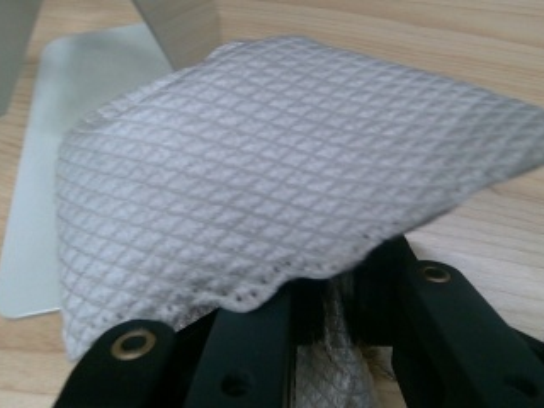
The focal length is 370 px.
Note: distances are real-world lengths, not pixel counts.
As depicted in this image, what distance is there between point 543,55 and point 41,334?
217 mm

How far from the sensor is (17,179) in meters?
0.157

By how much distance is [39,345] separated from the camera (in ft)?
0.408

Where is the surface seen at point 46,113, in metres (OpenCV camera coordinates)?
(-0.100, -0.041, 0.171)

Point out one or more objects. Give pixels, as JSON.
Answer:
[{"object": "cloth", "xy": [277, 160]}]

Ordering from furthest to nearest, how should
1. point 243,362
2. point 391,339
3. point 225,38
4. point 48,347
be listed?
point 225,38 > point 48,347 > point 391,339 > point 243,362

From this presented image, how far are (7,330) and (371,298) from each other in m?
0.122

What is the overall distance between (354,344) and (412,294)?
0.022m

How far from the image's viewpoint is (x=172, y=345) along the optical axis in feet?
0.199

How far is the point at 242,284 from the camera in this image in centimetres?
7.2

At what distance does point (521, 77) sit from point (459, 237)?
77 millimetres

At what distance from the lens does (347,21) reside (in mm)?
170

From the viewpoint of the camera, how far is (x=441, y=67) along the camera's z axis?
0.151 meters

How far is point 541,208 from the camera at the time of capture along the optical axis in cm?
11.8

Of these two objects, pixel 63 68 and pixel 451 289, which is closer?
pixel 451 289

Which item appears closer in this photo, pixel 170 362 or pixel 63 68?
pixel 170 362

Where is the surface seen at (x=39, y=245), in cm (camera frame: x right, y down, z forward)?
(-8.5, 1.5, 14.1)

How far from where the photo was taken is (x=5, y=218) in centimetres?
14.9
